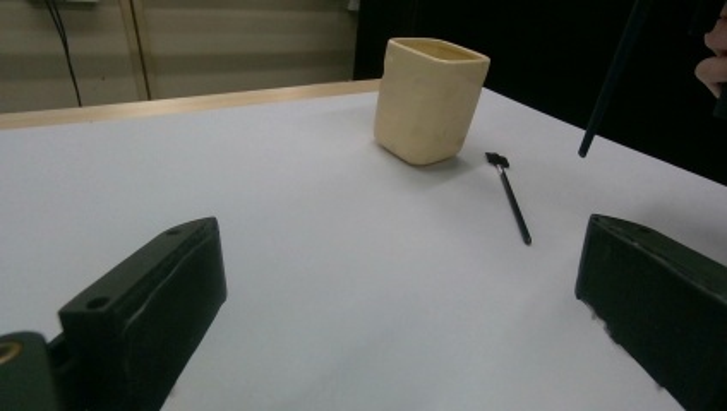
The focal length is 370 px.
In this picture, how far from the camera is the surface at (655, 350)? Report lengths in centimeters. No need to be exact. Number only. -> 7
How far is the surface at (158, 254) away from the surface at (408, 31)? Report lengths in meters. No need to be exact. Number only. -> 1.37
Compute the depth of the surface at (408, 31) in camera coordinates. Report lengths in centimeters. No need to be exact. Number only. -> 128
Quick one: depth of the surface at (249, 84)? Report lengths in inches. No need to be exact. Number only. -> 63
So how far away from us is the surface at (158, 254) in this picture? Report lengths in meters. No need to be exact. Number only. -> 0.07
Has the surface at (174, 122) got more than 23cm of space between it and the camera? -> Yep
